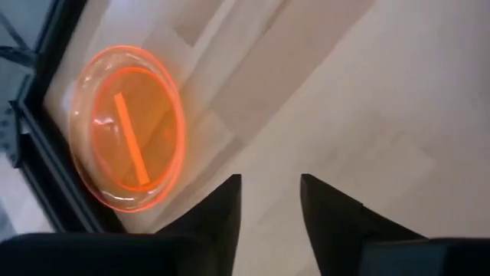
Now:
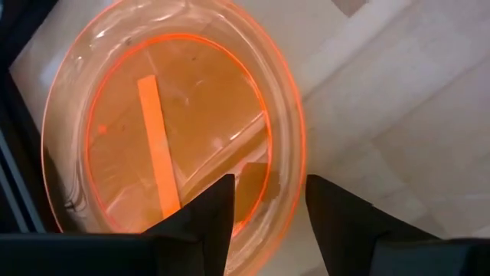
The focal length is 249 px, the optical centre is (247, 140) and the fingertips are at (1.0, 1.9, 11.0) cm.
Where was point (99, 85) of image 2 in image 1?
[94, 103]
